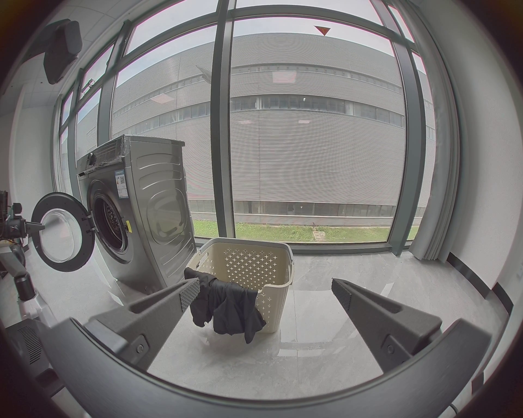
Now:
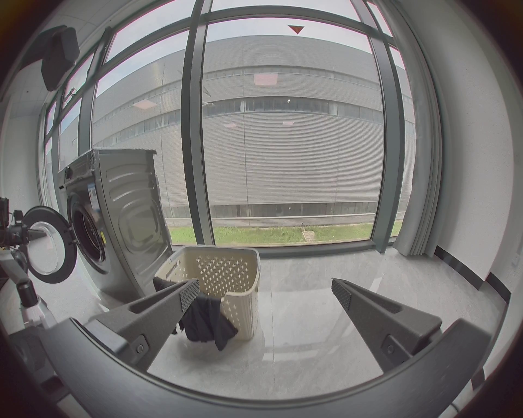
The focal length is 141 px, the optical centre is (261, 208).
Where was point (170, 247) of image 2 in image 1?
[193, 239]
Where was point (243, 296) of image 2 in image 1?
[281, 288]
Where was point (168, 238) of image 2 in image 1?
[192, 230]
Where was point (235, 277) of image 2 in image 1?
[262, 271]
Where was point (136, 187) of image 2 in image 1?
[163, 177]
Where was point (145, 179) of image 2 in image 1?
[171, 169]
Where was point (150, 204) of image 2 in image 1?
[175, 195]
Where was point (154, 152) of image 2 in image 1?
[183, 143]
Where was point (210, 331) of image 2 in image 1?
[241, 324]
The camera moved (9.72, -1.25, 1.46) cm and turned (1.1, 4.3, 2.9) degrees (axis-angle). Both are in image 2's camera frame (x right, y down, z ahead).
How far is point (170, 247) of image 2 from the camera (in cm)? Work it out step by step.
Same point in image 1: (193, 239)
Lens distortion: too large to triangulate
Depth ≈ 81.8 cm
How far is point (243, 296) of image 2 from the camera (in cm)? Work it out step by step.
Same point in image 1: (281, 288)
Lens distortion: too large to triangulate
Depth ≈ 37.5 cm
